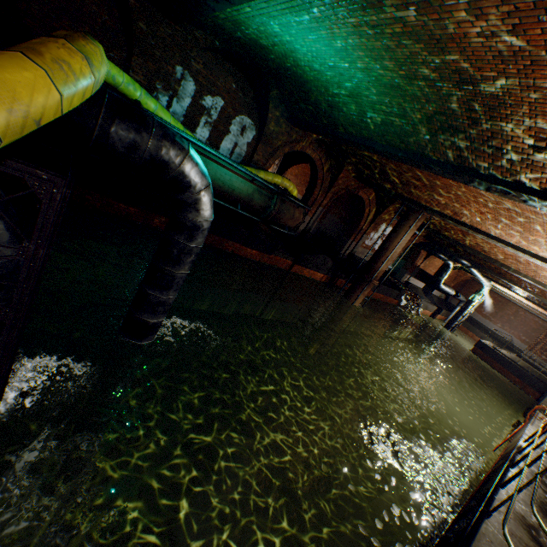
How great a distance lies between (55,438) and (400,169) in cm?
1256

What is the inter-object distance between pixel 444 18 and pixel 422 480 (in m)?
14.6

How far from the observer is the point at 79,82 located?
2.08 m

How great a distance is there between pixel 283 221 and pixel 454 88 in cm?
592

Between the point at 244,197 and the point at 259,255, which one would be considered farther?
the point at 259,255

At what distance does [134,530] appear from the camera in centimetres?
576

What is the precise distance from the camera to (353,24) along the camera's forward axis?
157 inches

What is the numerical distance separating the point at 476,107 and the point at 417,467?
45.5 feet

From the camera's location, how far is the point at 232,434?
8.88 m

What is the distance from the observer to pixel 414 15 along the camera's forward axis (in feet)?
10.6

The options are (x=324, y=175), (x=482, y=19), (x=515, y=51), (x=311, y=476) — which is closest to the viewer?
(x=482, y=19)

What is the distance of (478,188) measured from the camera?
5.82 meters

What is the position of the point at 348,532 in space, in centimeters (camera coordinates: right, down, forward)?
(211, 728, 770)

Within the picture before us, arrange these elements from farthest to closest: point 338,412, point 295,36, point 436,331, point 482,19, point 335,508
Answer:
point 436,331 > point 338,412 > point 335,508 > point 295,36 > point 482,19

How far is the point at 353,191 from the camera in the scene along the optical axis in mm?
16109

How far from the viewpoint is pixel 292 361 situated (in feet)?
47.0

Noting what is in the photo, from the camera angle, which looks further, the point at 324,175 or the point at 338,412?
the point at 324,175

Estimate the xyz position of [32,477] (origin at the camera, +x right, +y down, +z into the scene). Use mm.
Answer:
(-4821, 4085, 5480)

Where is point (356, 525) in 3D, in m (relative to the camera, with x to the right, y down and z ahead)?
(2.44, 7.38, 8.02)

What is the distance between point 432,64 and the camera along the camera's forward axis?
3.97 m

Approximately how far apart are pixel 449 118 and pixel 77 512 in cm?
1036

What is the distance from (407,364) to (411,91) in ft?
79.7

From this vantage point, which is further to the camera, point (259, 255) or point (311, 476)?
point (259, 255)
